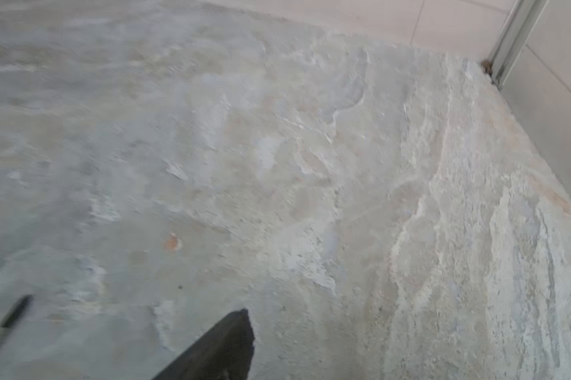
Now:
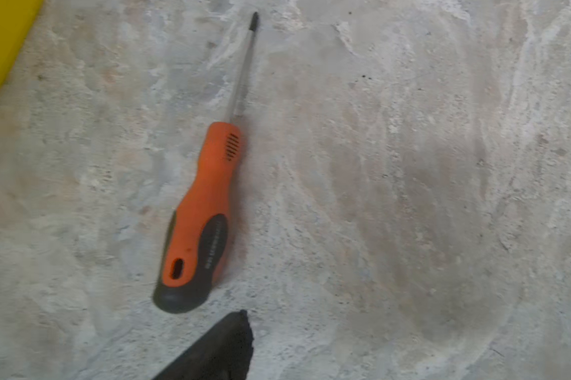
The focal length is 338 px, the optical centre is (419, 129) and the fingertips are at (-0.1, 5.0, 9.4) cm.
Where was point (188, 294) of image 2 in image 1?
out of view
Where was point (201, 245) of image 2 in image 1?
out of view
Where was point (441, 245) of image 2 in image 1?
out of view
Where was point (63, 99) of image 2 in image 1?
out of view
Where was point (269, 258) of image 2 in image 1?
out of view
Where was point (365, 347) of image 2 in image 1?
out of view
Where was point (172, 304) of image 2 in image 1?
out of view
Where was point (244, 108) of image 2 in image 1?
out of view
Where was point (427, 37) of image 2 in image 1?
[280, 314]
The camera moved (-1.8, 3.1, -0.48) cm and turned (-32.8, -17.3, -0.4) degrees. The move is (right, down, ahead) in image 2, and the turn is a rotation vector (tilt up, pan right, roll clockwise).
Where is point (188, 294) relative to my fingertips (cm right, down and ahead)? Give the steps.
Match in image 1: out of view, so can't triangulate
Depth by eye ≈ 14.4 cm
Right of the camera ≈ -9.8 cm
Down from the camera ≈ 6.5 cm
Offset = (right, down, depth) − fingertips = (-9.8, 6.5, 14.4) − (-0.1, 5.0, 9.4) = (-9.7, 1.5, 5.0) cm
Between the fingers? no
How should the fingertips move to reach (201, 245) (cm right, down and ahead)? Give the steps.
Match in image 1: out of view, so can't triangulate
Depth by eye ≈ 15.0 cm
Right of the camera ≈ -9.7 cm
Down from the camera ≈ 4.8 cm
Offset = (right, down, depth) − fingertips = (-9.7, 4.8, 15.0) − (-0.1, 5.0, 9.4) = (-9.6, -0.2, 5.6) cm
Between the fingers? no
